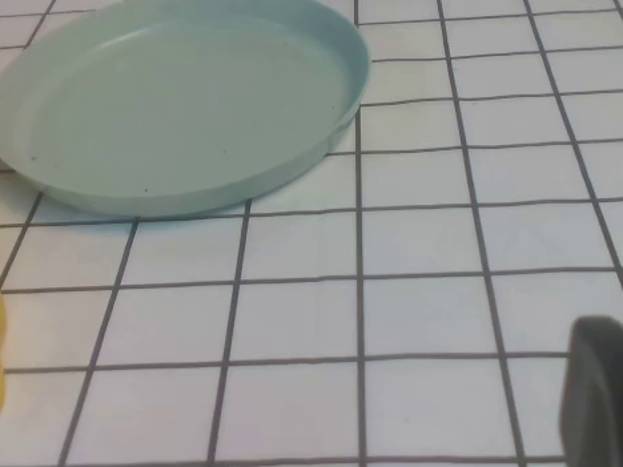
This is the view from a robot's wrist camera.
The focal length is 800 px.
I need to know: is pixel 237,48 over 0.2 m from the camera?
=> Yep
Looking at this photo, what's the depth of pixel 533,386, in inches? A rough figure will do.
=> 10 in
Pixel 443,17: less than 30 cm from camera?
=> Nope
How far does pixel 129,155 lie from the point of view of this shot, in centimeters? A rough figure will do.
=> 37 cm
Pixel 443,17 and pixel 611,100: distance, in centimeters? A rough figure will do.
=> 11 cm
